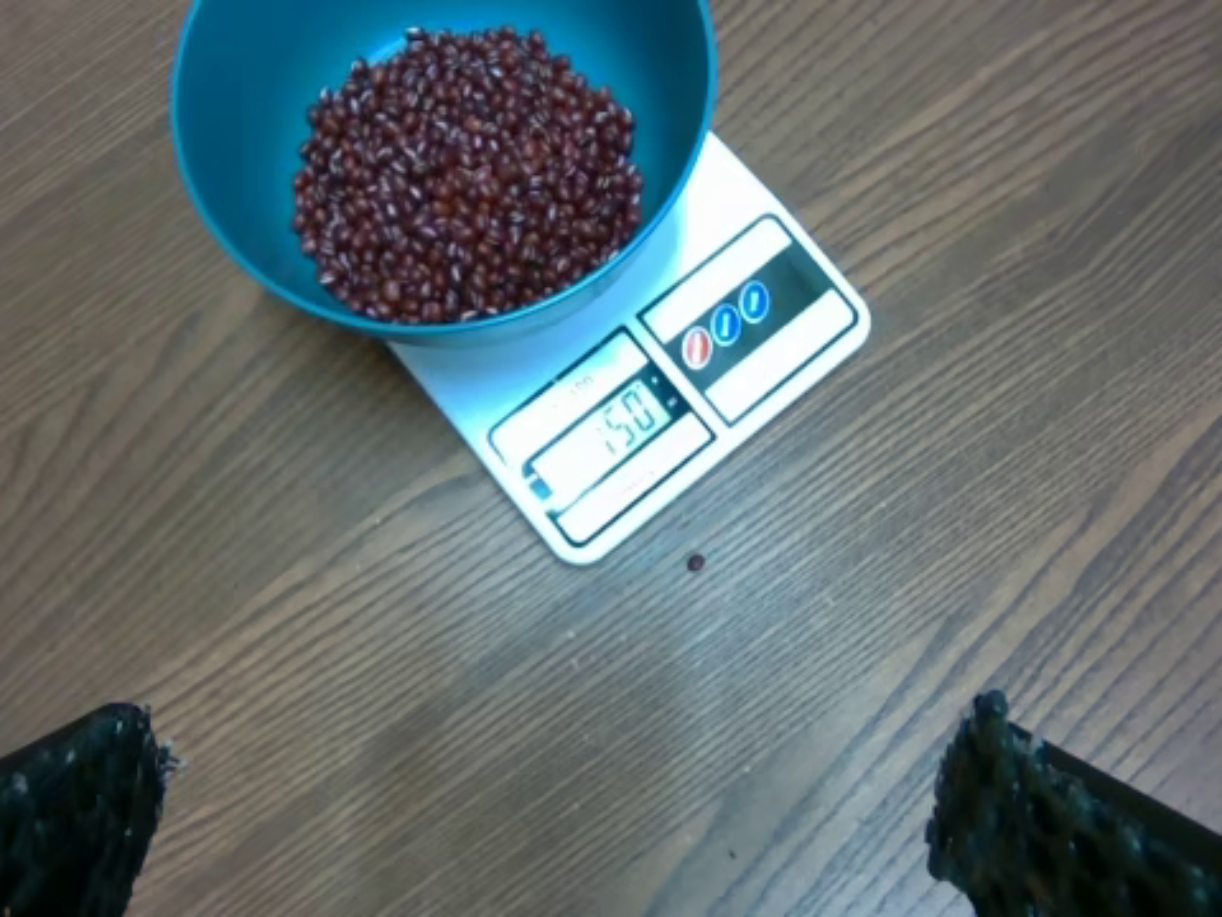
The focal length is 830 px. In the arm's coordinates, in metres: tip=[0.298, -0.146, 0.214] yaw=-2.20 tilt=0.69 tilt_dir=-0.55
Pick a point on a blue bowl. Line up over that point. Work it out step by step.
Blue bowl: at (268, 49)
Spot straight below the gripper: (596, 684)
Error right in the image: about -0.115 m
Error up in the image: about 0.217 m
Image right, in the arm's axes = (cos(yaw), sin(yaw)) = (cos(-2.20), sin(-2.20)) = (-0.589, -0.808)
Image up, in the arm's axes = (-sin(yaw), cos(yaw)) = (0.808, -0.589)
Move = error right * image right + error up * image up = -0.115 * (-0.589, -0.808) + 0.217 * (0.808, -0.589) = (0.243, -0.035) m
New position = tip + move = (0.298, -0.146) + (0.243, -0.035) = (0.541, -0.181) m
Length of the move = sqrt(0.243^2 + (-0.035)^2) = 0.246 m
Lined up to begin with (within 0.02 m)? 0.246 >= 0.02, so no
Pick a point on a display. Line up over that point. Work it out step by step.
Display: at (625, 421)
Spot straight below the gripper: (596, 684)
Error right in the image: about 0.010 m
Error up in the image: about 0.096 m
Image right, in the arm's axes = (cos(yaw), sin(yaw)) = (cos(-2.20), sin(-2.20)) = (-0.589, -0.808)
Image up, in the arm's axes = (-sin(yaw), cos(yaw)) = (0.808, -0.589)
Move = error right * image right + error up * image up = 0.010 * (-0.589, -0.808) + 0.096 * (0.808, -0.589) = (0.072, -0.065) m
New position = tip + move = (0.298, -0.146) + (0.072, -0.065) = (0.370, -0.211) m
Length of the move = sqrt(0.072^2 + (-0.065)^2) = 0.097 m
Lined up to begin with (within 0.02 m)? 0.097 >= 0.02, so no
